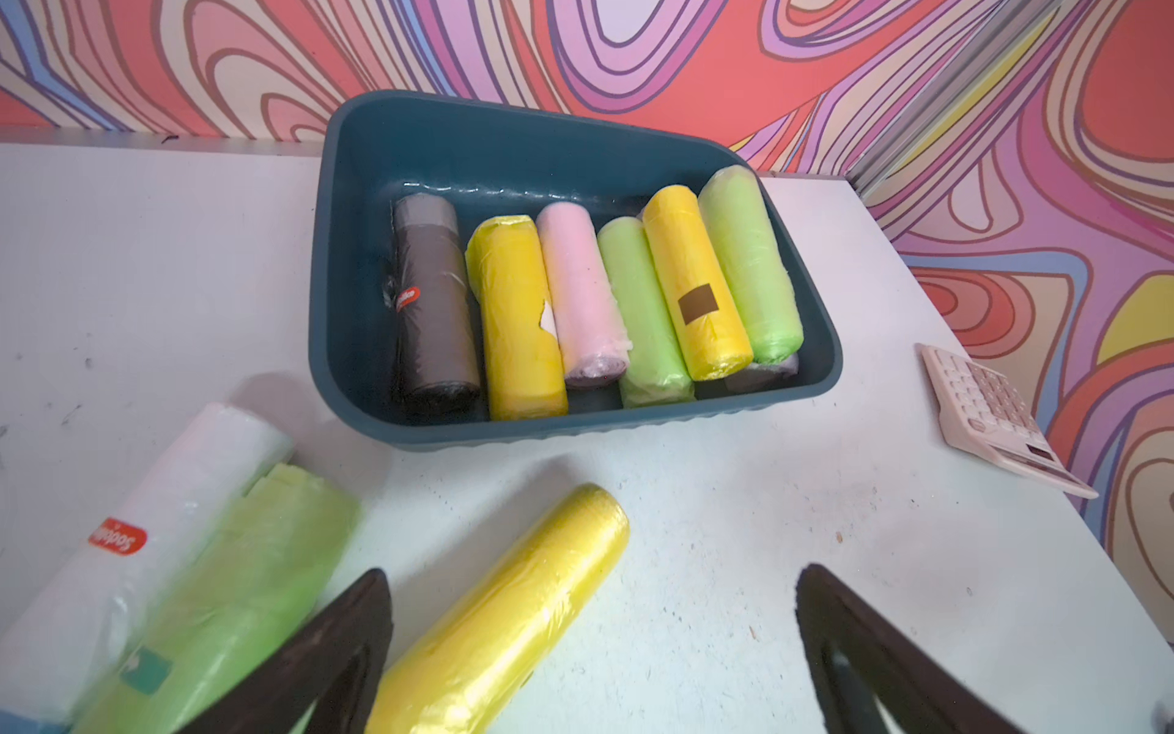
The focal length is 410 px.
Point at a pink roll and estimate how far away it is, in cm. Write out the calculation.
Position in the image: (581, 285)
Edges: (552, 299), (611, 288)
Span in pixels = √((611 - 552)² + (299 - 288)²) = 60 px
Real span ≈ 4.3 cm
Depth = focal length · real span / span in pixels = 410 · 4.3 / 60 = 29.4 cm
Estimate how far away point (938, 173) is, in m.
0.55
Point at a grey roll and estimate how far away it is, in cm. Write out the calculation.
Position in the image: (436, 305)
Edges: (420, 192), (443, 413)
Span in pixels = √((443 - 420)² + (413 - 192)²) = 222 px
Real span ≈ 15.1 cm
Depth = focal length · real span / span in pixels = 410 · 15.1 / 222 = 27.9 cm
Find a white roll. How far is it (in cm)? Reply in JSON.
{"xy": [146, 509], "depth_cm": 17.9}
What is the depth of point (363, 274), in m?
0.28
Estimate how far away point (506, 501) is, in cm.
26.2
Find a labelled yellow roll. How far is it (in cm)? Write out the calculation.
Position in the image: (694, 285)
Edges: (664, 293), (723, 273)
Span in pixels = √((723 - 664)² + (293 - 273)²) = 62 px
Real span ≈ 4.1 cm
Depth = focal length · real span / span in pixels = 410 · 4.1 / 62 = 27.1 cm
